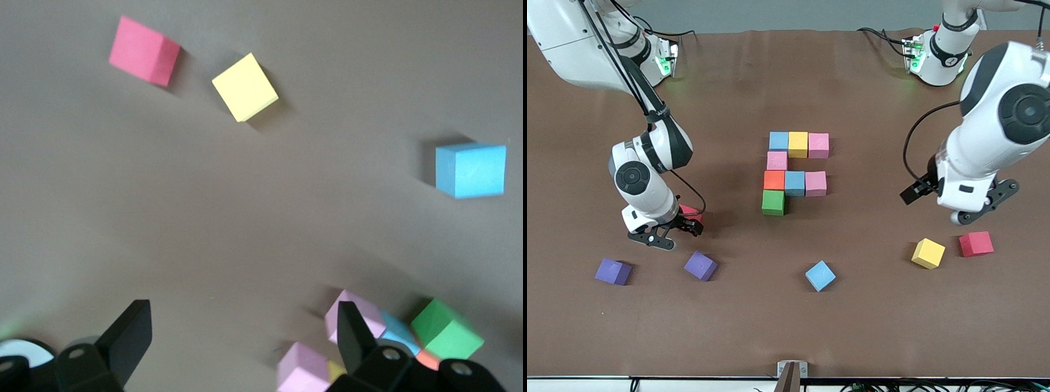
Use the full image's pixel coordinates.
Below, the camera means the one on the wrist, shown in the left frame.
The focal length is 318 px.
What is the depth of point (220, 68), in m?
0.454
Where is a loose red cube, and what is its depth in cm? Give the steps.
Position in the image: (144, 51)
Edge pixels: (133, 75), (154, 31)
Size in pixels = √((154 − 133)² + (75 − 31)²) = 49 px
Actual size ≈ 6.1 cm
Distance from the camera = focal length × actual size ÷ size in pixels = 318 × 6.1 ÷ 49 = 39.6 cm
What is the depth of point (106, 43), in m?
0.458
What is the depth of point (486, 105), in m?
0.434
